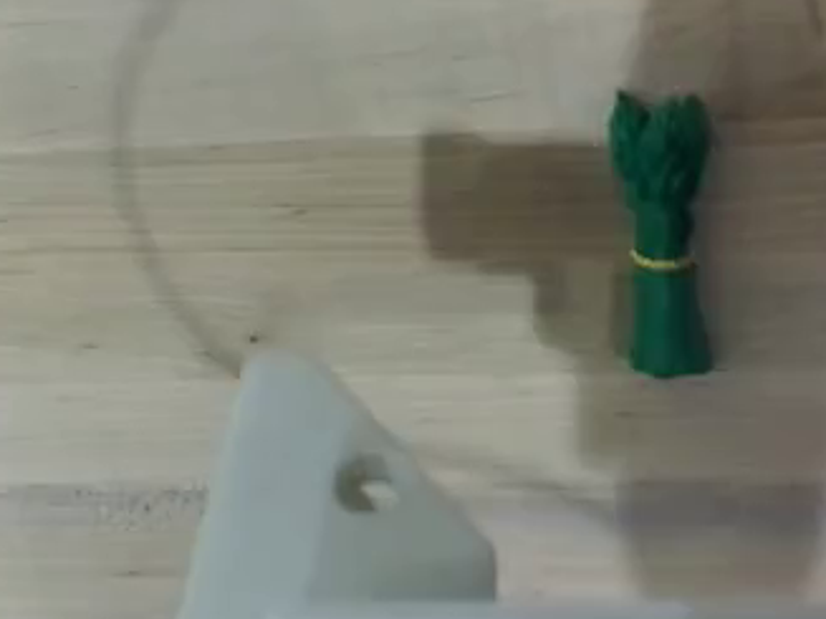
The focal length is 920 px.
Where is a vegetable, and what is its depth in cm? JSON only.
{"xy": [663, 233], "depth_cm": 30.0}
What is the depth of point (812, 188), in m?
0.32
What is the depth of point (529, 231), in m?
0.33
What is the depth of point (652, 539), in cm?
34.3
